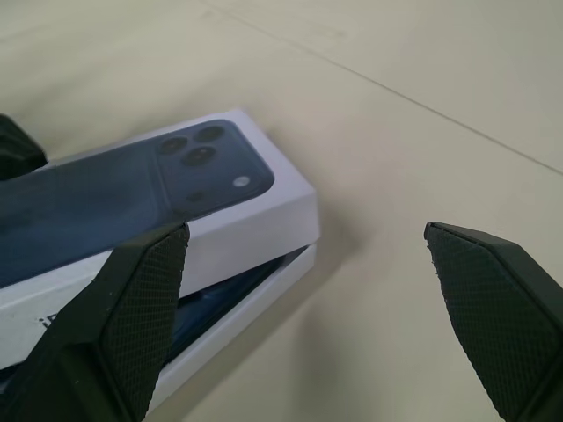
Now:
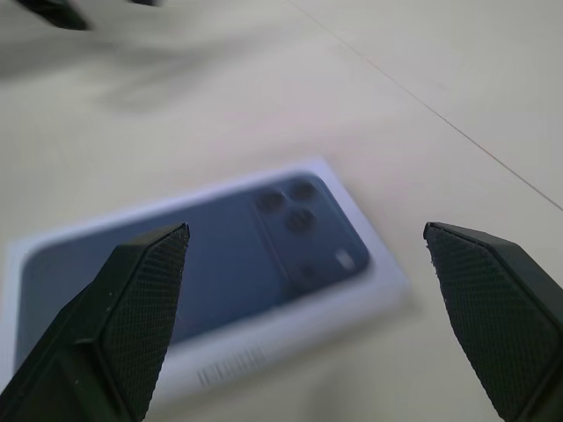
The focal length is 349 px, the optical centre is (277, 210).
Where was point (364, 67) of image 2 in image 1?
[252, 30]
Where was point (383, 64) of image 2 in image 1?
[271, 23]
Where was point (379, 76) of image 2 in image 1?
[271, 38]
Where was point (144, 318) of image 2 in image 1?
on the gripper
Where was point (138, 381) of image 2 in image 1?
on the gripper
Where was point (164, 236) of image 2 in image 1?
on the gripper
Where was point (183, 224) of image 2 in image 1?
on the gripper
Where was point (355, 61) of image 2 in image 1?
[241, 27]
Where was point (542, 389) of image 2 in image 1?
on the gripper
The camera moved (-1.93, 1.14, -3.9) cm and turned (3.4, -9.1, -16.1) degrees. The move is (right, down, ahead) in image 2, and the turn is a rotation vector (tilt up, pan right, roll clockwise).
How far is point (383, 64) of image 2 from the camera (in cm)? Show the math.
Same point in image 1: (271, 23)
Lens distortion: small
Without the rotation = (271, 23) rotated by (-3.4, 9.1, 16.1) degrees = (375, 58)
Parallax in x = 375 - 383 = -8 px, too small to triangulate
Estimated depth ≈ 34.1 cm
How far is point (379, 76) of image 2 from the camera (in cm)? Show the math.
Same point in image 1: (271, 38)
Lens distortion: small
Without the rotation = (271, 38) rotated by (-3.4, 9.1, 16.1) degrees = (371, 72)
Parallax in x = 371 - 379 = -8 px, too small to triangulate
Estimated depth ≈ 32.6 cm
